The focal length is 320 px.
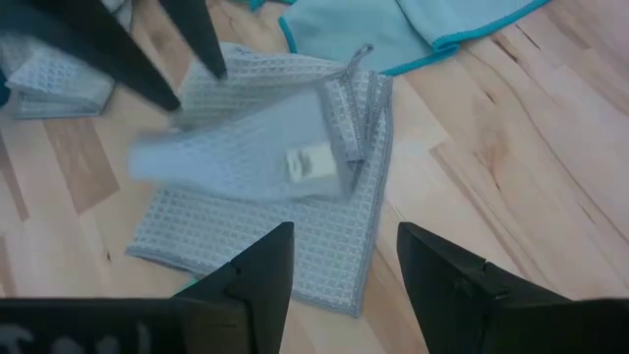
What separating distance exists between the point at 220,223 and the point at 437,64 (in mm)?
224

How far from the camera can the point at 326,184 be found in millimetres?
246

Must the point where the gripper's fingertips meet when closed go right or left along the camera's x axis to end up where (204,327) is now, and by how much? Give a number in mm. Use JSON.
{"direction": "left", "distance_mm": 25}

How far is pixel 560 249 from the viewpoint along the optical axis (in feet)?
0.730

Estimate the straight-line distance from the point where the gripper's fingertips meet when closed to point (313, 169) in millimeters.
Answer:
136

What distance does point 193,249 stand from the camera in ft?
0.860

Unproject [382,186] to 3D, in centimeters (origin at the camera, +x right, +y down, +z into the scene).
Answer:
(5.3, 0.5, 25.1)

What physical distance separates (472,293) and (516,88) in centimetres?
24.6

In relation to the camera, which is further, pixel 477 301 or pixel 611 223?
pixel 611 223

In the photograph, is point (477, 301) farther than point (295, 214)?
No

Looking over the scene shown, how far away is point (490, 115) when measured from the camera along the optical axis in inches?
9.82

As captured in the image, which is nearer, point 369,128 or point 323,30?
point 369,128

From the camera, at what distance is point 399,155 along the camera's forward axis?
0.254 meters

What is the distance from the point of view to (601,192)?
8.90 inches

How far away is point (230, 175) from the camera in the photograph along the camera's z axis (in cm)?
24.8

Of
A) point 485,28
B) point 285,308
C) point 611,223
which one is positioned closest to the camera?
point 285,308

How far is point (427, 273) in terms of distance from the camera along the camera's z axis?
0.275 feet

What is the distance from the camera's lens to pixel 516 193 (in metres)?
0.235

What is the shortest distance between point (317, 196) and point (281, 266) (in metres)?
0.170

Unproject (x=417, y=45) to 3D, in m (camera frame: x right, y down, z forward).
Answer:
(0.086, -0.113, 0.268)

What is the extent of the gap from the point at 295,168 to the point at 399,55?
0.435 feet

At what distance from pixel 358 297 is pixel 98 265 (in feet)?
0.729

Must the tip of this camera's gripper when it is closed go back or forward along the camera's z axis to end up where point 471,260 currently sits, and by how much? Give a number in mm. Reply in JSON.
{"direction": "back", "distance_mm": 34}

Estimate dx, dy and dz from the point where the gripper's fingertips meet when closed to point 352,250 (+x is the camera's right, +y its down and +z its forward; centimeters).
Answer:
(1.8, 3.5, 13.4)

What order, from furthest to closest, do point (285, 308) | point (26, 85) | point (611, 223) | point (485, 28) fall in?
point (26, 85)
point (485, 28)
point (611, 223)
point (285, 308)

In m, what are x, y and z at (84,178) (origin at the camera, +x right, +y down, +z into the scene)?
(-0.214, -0.001, 0.292)
